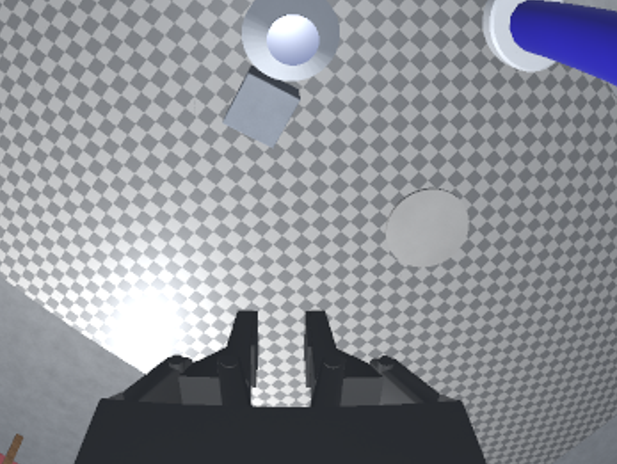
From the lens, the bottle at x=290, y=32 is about 268 mm away.
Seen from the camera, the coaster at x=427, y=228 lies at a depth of 514 mm.
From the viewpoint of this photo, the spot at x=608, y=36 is 256 mm away.
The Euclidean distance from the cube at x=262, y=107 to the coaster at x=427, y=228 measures 221 mm.
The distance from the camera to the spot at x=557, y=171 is 496 mm.
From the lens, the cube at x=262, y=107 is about 403 mm away.
